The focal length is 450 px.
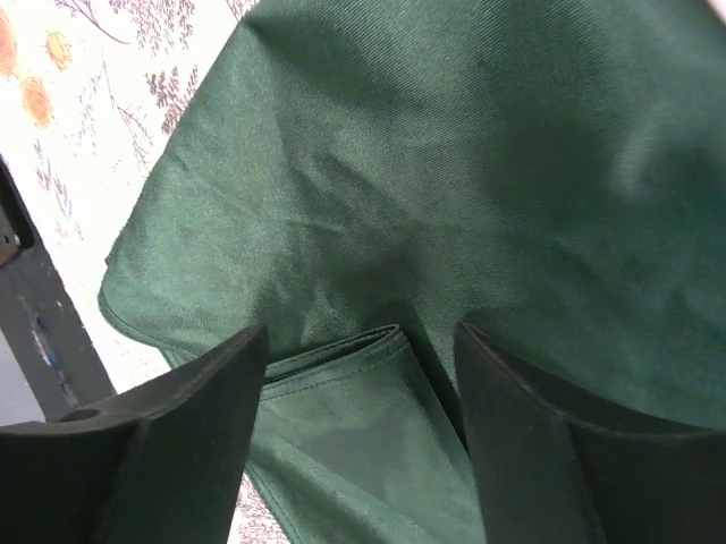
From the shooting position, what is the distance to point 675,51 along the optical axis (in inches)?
3.98

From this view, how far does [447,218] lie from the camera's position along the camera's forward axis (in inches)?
5.63

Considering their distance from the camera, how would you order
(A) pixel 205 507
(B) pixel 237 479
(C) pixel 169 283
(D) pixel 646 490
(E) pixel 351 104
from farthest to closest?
(C) pixel 169 283 > (E) pixel 351 104 > (B) pixel 237 479 > (A) pixel 205 507 > (D) pixel 646 490

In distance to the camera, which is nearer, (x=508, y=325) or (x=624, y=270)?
(x=624, y=270)

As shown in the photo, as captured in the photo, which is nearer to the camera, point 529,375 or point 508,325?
point 529,375

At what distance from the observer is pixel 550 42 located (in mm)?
111

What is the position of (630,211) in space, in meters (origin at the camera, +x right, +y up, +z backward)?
(0.069, 0.017, -0.115)

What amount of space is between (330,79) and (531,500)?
12.6 centimetres

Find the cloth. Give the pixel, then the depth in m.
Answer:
(454, 170), 0.137 m

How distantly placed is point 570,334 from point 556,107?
66mm

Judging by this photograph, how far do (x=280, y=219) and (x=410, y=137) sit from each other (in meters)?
0.062

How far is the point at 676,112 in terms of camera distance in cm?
10.4

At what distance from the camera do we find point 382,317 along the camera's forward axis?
16.6 cm

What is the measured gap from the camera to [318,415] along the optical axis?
16.8 cm

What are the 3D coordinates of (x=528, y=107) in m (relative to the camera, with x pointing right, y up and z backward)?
(0.044, 0.046, -0.119)

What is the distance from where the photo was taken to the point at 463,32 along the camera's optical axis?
0.394ft

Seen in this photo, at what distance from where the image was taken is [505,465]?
0.096 m

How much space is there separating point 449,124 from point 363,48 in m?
0.034
